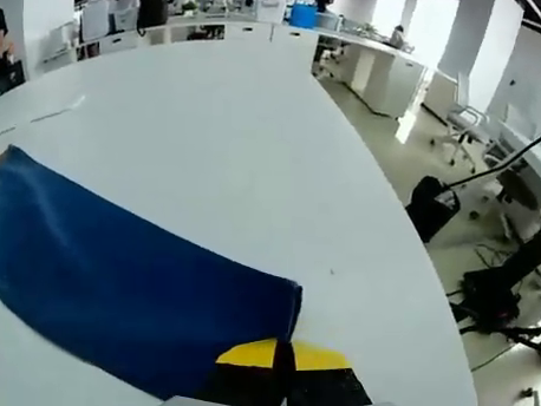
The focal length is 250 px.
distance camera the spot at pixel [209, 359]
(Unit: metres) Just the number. 0.102
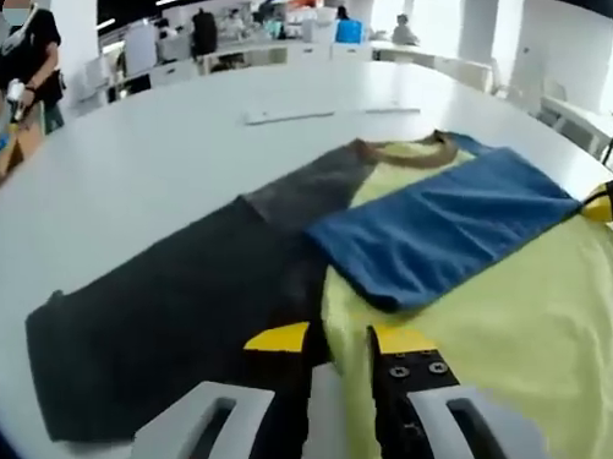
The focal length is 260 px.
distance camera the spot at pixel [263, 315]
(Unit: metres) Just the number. 0.132
